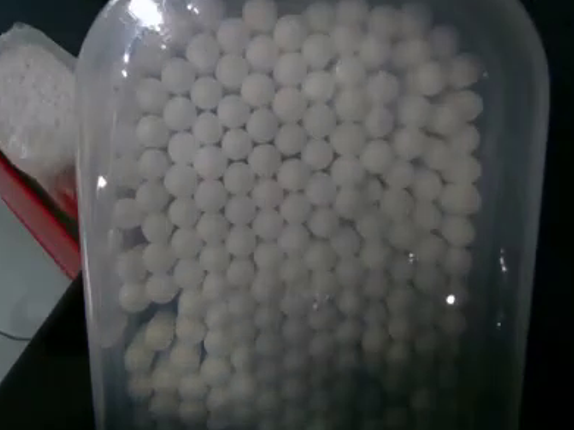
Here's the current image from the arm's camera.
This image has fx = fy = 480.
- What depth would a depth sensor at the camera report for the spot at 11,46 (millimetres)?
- 274 millimetres
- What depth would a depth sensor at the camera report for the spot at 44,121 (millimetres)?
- 249 millimetres
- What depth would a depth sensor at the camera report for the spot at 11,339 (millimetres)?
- 1141 millimetres
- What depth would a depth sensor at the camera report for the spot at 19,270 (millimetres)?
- 1200 millimetres
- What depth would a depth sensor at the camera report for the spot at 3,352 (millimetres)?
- 1122 millimetres
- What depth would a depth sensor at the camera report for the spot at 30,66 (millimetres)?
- 265 millimetres
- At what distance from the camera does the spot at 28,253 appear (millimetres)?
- 1215 millimetres
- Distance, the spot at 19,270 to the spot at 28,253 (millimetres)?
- 51 millimetres
